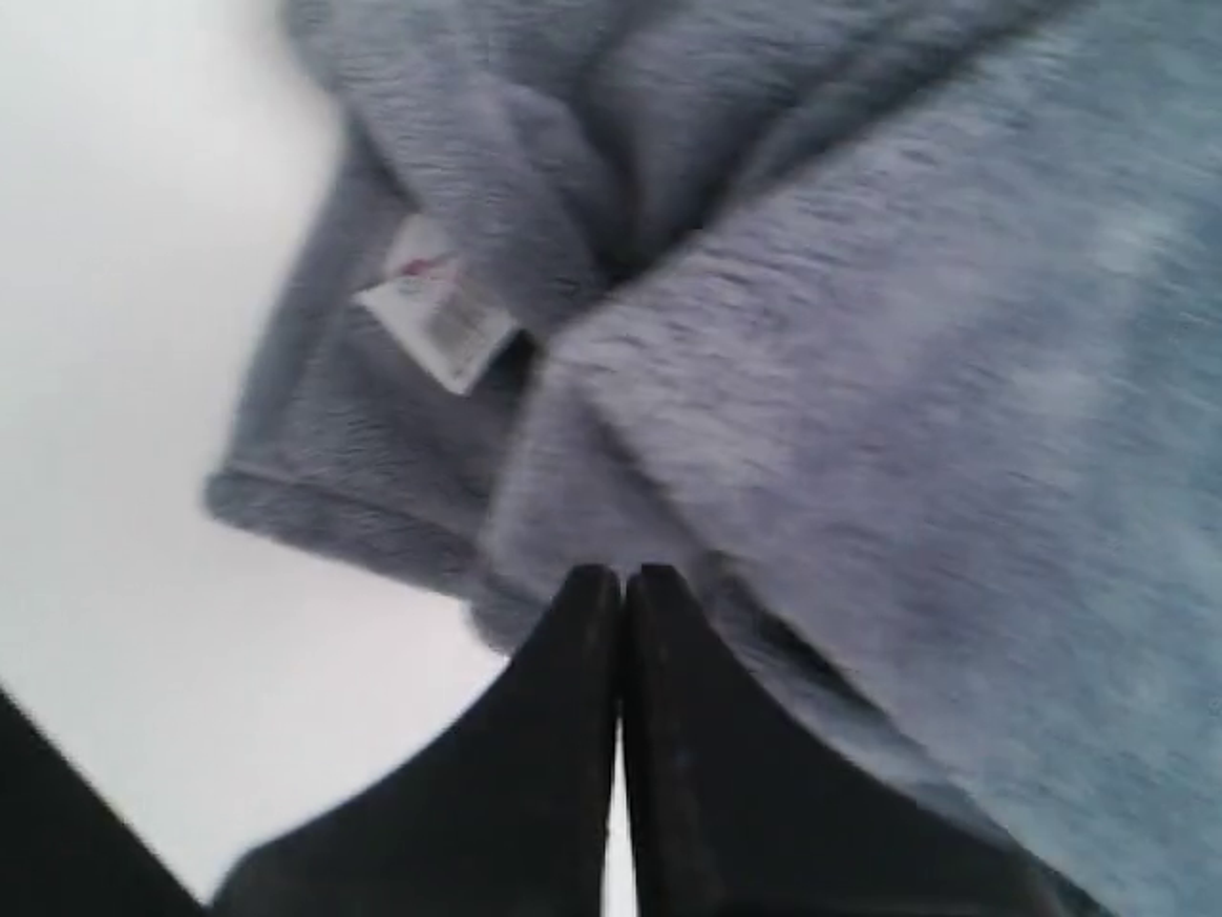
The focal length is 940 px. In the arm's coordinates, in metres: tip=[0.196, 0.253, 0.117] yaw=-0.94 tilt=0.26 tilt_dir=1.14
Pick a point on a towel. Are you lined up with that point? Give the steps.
Towel: at (860, 323)
Where the gripper would land: (668, 490)
Gap right in the image ≈ 0.028 m
Gap up in the image ≈ 0.047 m
Image right, in the arm's axes = (cos(yaw), sin(yaw)) = (cos(-0.94), sin(-0.94)) = (0.590, -0.808)
Image up, in the arm's axes = (-sin(yaw), cos(yaw)) = (0.808, 0.590)
Move = gap right * image right + gap up * image up = 0.028 * (0.590, -0.808) + 0.047 * (0.808, 0.590) = (0.054, 0.005) m
Target = tip + move = (0.196, 0.253) + (0.054, 0.005) = (0.250, 0.258) m
Length of the move = sqrt(0.054^2 + 0.005^2) = 0.054 m
Lined up (within 0.02 m)? 0.054 >= 0.02, so no
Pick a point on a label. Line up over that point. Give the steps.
Label: at (438, 316)
Where the gripper would land: (668, 490)
Gap right in the image ≈ -0.057 m
Gap up in the image ≈ 0.043 m
Image right, in the arm's axes = (cos(yaw), sin(yaw)) = (cos(-0.94), sin(-0.94)) = (0.590, -0.808)
Image up, in the arm's axes = (-sin(yaw), cos(yaw)) = (0.808, 0.590)
Move = gap right * image right + gap up * image up = -0.057 * (0.590, -0.808) + 0.043 * (0.808, 0.590) = (0.001, 0.071) m
Target = tip + move = (0.196, 0.253) + (0.001, 0.071) = (0.197, 0.324) m
Length of the move = sqrt(0.001^2 + 0.071^2) = 0.071 m
Lined up already (within 0.02 m)? 0.071 >= 0.02, so no
